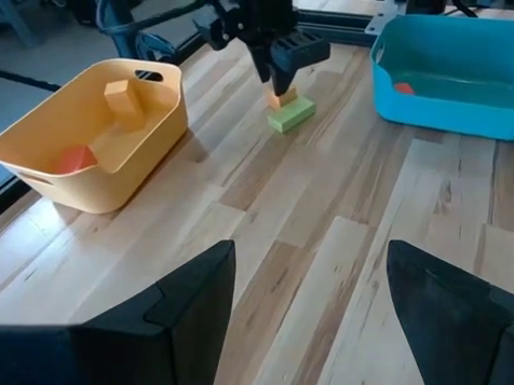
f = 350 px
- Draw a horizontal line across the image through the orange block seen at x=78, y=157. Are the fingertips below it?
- yes
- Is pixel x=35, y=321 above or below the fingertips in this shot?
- below
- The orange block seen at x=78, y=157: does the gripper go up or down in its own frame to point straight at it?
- down
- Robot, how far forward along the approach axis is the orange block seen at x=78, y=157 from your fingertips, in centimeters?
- 30.9 cm
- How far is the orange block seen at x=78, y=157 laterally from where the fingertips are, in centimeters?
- 25.6 cm to the left
